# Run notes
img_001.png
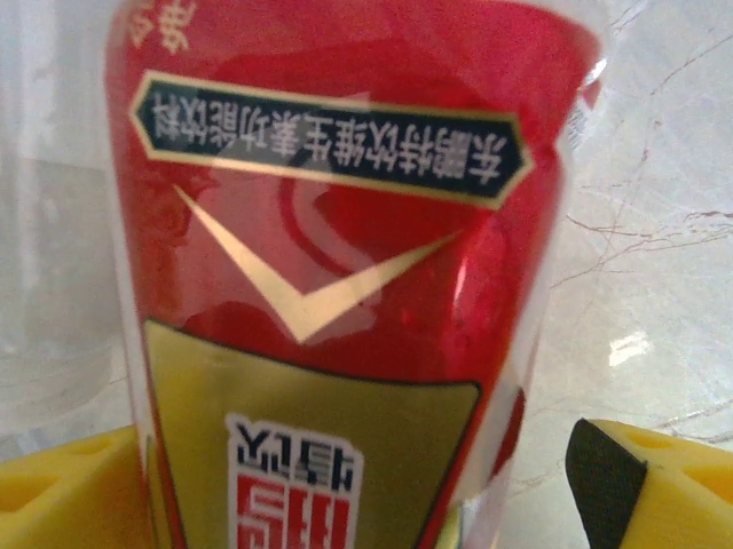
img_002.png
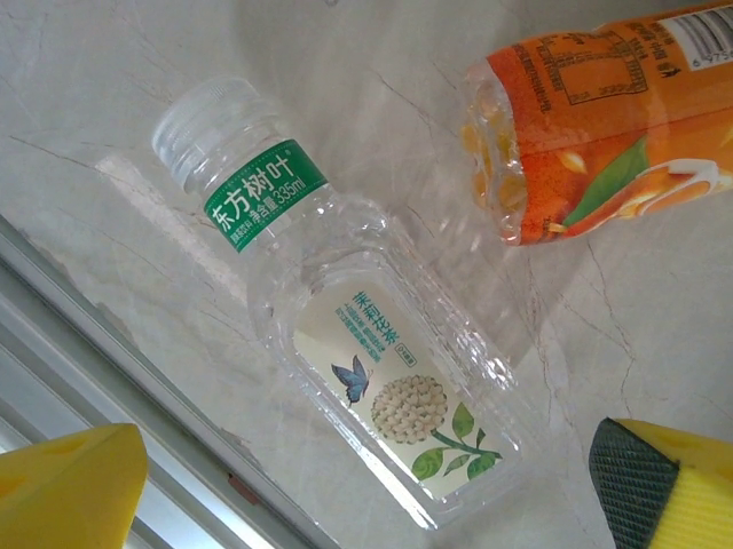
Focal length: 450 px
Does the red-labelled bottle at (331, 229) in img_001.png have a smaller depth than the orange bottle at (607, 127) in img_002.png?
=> Yep.
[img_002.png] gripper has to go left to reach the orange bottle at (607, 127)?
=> Nope.
